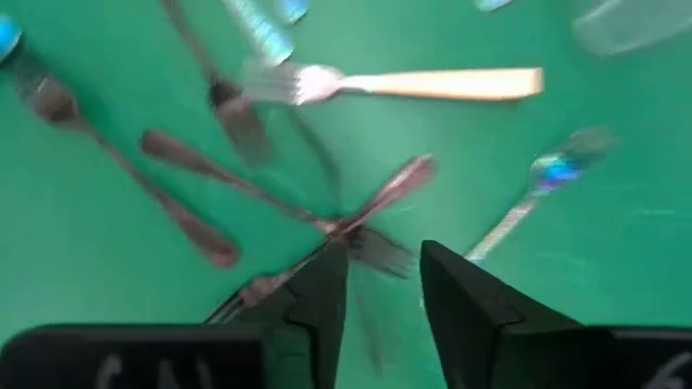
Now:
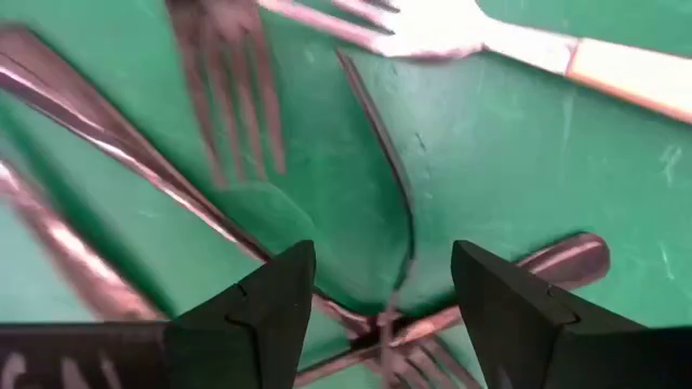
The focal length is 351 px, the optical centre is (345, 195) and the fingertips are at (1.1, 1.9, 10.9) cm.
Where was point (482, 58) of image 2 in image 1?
[342, 93]
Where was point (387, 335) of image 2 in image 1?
[341, 230]
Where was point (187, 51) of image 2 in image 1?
[223, 123]
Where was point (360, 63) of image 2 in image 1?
[295, 110]
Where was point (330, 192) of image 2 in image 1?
[296, 168]
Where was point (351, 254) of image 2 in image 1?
[314, 194]
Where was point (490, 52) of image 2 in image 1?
[345, 90]
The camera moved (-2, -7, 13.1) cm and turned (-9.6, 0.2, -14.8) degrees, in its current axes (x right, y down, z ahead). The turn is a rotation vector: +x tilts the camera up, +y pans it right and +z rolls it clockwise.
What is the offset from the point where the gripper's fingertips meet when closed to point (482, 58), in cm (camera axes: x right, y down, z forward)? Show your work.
In image 1: (342, 93)
Lens distortion: small
Corrected for the turn = (342, 93) rotated by (9.6, -0.2, 14.8) degrees = (376, 29)
Parallax in x = 376 − 482 = -106 px
Pixels from centre = 376 − 345 = 31 px
Depth = (focal length × move right − pixels from centre × move ahead) ÷ parallax = (351 × (-2) − 31 × 13.1) ÷ (-106) = (-702 − 406.1) ÷ (-106) = -1108.1 ÷ (-106) = 10.5 cm
Right of the camera = (x − centre x) × depth ÷ focal length = (482 − 345) × 10.5 ÷ 351 = 4.1 cm
Down from the camera = (y − centre y) × depth ÷ focal length = (58 − 195) × 10.5 ÷ 351 = -4.1 cm
Offset = (right, down, depth) − fingertips = (4.1, -4.1, 10.5) − (1.1, 1.9, 10.9) = (3.0, -6.0, -0.4) cm
Is that point where the fingertips would close? no
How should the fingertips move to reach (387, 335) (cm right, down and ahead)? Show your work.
In image 1: (341, 230)
Lens distortion: small
Corrected for the turn = (341, 230) rotated by (9.6, -0.2, 14.8) degrees = (339, 169)
Parallax in y = 169 − 335 = -166 px
Pixels from centre = 169 − 195 = -26 px
Depth = (focal length × move down − pixels from centre × move ahead) ÷ parallax = (351 × (-7) − (-26) × 13.1) ÷ (-166) = (-2457 − (-340.6)) ÷ (-166) = -2116.4 ÷ (-166) = 12.7 cm
Right of the camera = (x − centre x) × depth ÷ focal length = (387 − 345) × 12.7 ÷ 351 = 1.5 cm
Down from the camera = (y − centre y) × depth ÷ focal length = (335 − 195) × 12.7 ÷ 351 = 5.1 cm
Offset = (right, down, depth) − fingertips = (1.5, 5.1, 12.7) − (1.1, 1.9, 10.9) = (0.4, 3.2, 1.8) cm
Is that point where the fingertips would close? no
